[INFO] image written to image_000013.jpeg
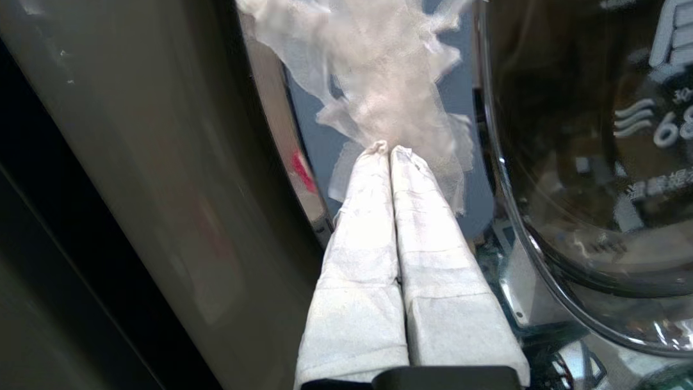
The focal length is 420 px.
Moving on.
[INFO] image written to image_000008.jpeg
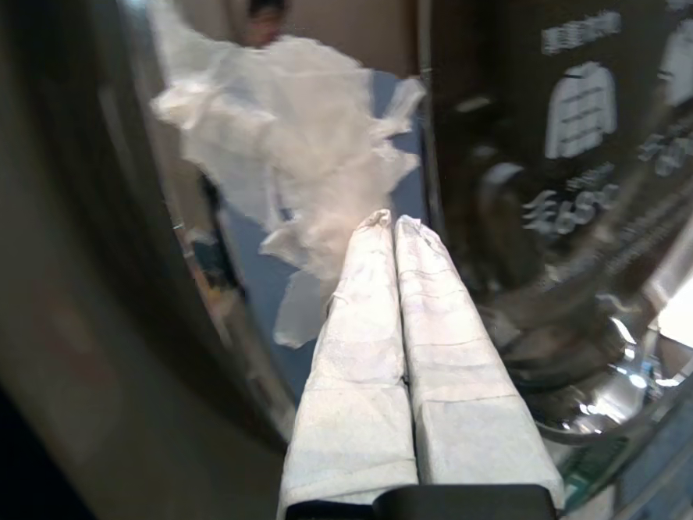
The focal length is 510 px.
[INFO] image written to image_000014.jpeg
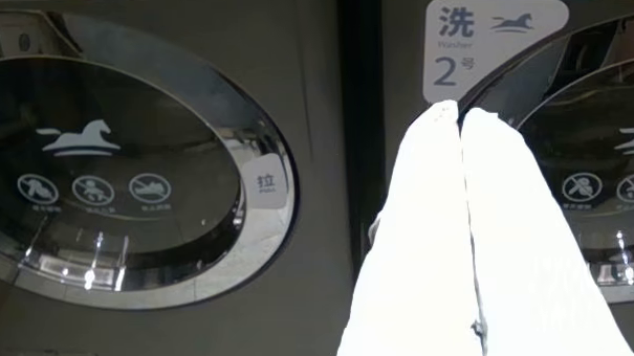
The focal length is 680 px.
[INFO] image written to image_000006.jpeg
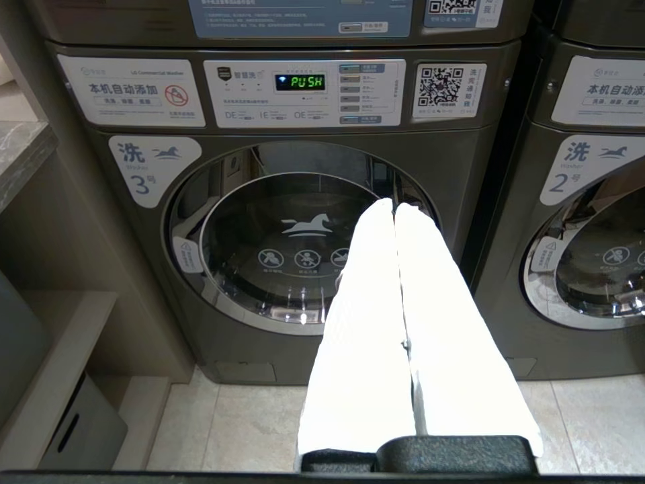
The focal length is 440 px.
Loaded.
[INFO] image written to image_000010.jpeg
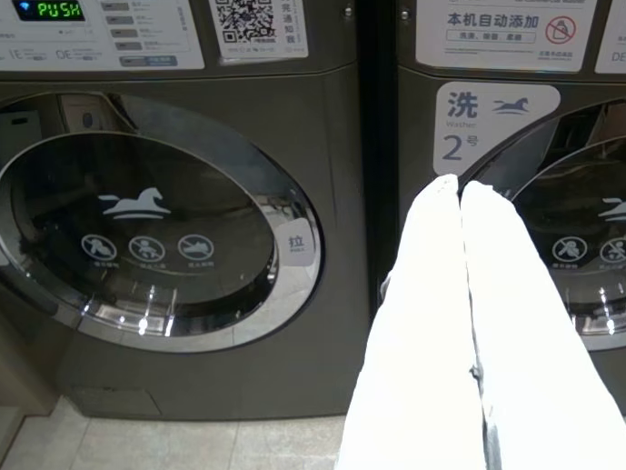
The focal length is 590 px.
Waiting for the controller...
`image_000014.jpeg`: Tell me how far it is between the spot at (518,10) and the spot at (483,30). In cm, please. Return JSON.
{"value_cm": 4.3}
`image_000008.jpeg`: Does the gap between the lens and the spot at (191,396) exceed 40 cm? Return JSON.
{"value": false}
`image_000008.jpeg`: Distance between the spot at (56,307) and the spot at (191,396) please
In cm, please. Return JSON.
{"value_cm": 7.2}
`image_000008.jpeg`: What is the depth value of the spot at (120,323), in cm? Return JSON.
{"value_cm": 20.9}
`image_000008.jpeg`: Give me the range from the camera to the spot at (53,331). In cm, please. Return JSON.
{"value_cm": 19.6}
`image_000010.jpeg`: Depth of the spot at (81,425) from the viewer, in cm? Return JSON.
{"value_cm": 142.2}
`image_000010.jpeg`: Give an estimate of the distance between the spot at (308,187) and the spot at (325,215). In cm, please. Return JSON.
{"value_cm": 6.0}
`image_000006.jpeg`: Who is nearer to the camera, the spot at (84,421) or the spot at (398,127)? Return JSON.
{"value": "spot at (398,127)"}
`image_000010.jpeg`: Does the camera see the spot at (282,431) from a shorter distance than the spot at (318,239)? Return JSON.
{"value": false}
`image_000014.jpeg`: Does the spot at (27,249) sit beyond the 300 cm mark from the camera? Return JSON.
{"value": false}
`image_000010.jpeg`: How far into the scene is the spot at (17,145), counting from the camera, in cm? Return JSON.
{"value_cm": 85.2}
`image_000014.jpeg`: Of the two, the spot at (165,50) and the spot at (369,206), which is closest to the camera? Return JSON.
{"value": "spot at (165,50)"}
